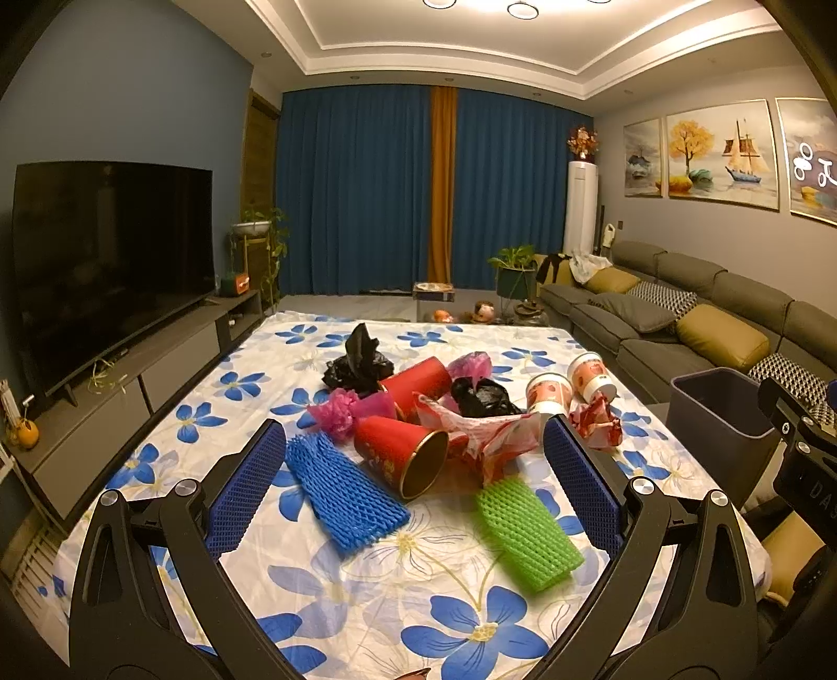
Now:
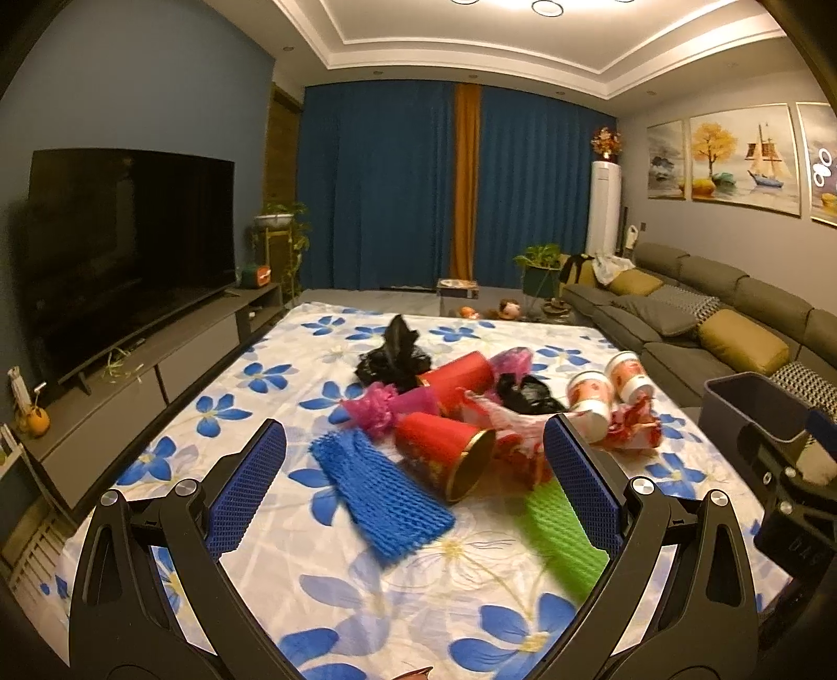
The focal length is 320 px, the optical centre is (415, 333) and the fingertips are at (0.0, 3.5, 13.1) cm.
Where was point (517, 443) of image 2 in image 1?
[466, 444]
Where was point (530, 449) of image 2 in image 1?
[475, 450]
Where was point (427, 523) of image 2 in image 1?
[382, 518]
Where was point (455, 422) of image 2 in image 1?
[409, 425]
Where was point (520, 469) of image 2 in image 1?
[472, 468]
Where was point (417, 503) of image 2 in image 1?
[373, 500]
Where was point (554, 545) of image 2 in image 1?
[502, 541]
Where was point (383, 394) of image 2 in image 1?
[345, 399]
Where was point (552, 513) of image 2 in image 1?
[501, 510]
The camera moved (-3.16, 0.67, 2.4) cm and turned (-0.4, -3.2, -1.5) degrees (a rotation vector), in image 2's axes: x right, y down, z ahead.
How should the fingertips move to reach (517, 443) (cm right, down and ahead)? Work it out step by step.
Same point in image 1: (466, 444)
Lens distortion: too large to triangulate
Depth by eye ≈ 28.2 cm
Right of the camera ≈ 9.8 cm
Down from the camera ≈ 10.6 cm
From the fingertips = (right, down, depth) − fingertips = (9.8, 10.6, 28.2) − (0.0, 3.5, 13.1) = (9.8, 7.1, 15.1) cm
Between the fingers? no
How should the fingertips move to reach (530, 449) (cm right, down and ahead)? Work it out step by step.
Same point in image 1: (475, 450)
Lens distortion: too large to triangulate
Depth by eye ≈ 25.3 cm
Right of the camera ≈ 10.0 cm
Down from the camera ≈ 10.2 cm
From the fingertips = (right, down, depth) − fingertips = (10.0, 10.2, 25.3) − (0.0, 3.5, 13.1) = (10.0, 6.7, 12.2) cm
Between the fingers? no
